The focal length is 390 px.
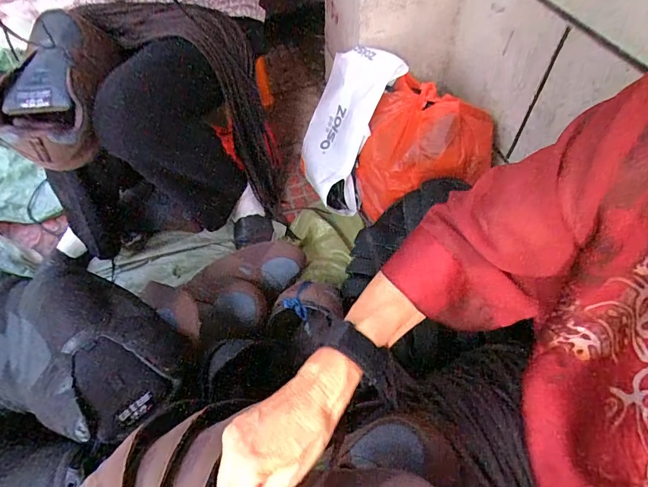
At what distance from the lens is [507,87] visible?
81.8 centimetres

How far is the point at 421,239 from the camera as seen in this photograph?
0.344 meters

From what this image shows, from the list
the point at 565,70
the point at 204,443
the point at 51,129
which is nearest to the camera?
the point at 204,443

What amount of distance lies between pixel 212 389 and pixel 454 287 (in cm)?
35.6

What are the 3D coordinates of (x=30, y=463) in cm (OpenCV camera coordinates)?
(-32.3, 24.2, 43.4)

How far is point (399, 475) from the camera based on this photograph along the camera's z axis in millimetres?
300

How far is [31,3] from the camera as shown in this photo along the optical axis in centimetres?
128.2

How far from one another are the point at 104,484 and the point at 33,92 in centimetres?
47.3

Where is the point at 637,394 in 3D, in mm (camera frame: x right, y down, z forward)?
(193, 93, 242)

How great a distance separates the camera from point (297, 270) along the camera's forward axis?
768 millimetres

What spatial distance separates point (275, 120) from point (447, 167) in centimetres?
49.2

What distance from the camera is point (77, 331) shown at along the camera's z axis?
18.56 inches

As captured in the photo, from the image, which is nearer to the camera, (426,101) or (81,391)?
(81,391)

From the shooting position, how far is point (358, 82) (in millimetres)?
843

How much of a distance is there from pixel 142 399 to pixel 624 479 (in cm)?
46.9

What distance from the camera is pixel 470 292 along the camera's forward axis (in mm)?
345

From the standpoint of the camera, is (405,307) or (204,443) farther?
(204,443)

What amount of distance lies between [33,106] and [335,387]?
1.691 feet

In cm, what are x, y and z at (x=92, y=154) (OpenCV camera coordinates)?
(-32.9, -12.6, 55.9)

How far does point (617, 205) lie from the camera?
223 mm

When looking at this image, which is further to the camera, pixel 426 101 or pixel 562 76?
pixel 426 101

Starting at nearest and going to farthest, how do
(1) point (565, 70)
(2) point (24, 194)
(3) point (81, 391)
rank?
(3) point (81, 391) < (1) point (565, 70) < (2) point (24, 194)

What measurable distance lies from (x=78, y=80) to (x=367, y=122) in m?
0.520
